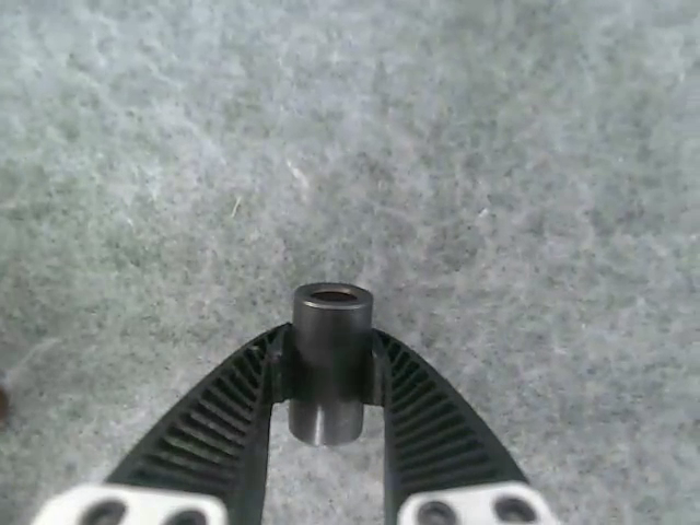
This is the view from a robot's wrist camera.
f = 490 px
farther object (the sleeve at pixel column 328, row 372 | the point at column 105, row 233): the point at column 105, row 233
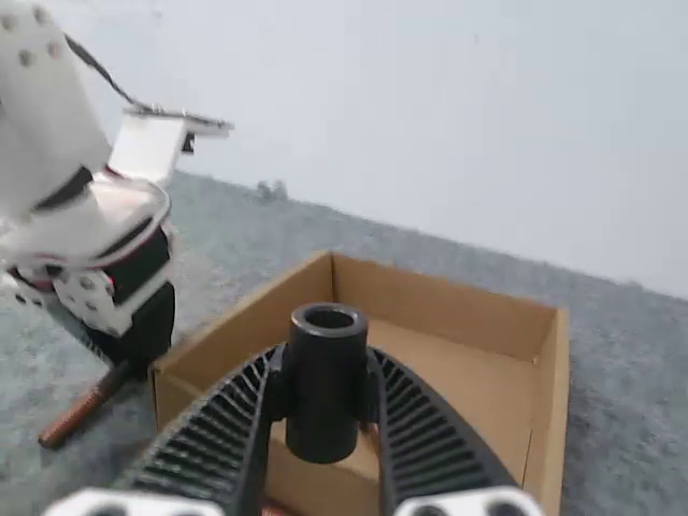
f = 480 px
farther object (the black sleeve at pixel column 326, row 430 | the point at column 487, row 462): the black sleeve at pixel column 326, row 430
